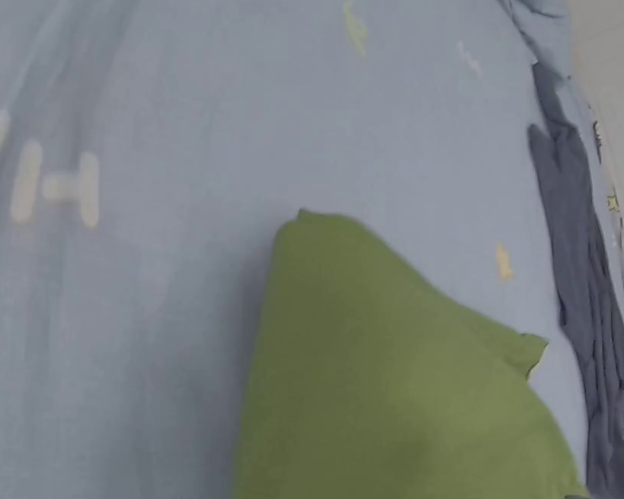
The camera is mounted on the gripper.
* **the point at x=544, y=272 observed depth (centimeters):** 39.3
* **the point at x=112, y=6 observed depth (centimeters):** 15.7
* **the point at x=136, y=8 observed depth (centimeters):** 16.5
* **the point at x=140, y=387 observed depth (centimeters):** 12.4
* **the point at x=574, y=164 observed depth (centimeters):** 53.7
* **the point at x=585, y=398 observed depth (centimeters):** 39.9
